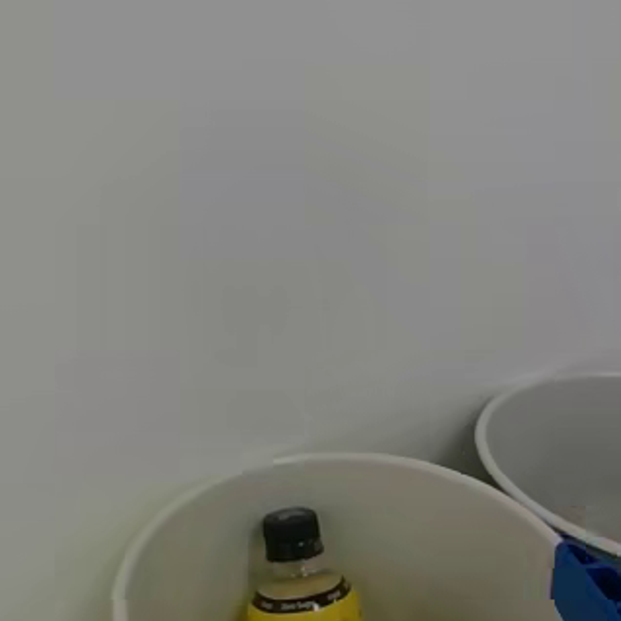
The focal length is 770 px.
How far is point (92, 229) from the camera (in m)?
0.336
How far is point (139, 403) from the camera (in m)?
0.371
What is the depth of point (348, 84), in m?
0.373
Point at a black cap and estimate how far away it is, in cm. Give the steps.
Pixel: (293, 534)
Endpoints: (264, 538), (320, 530)
Apparent size = √((320 − 264)² + (538 − 530)²) = 57 px
Actual size ≈ 3.0 cm
Distance from the camera = focal length × actual size ÷ apparent size = 770 × 3.0 ÷ 57 = 40.5 cm
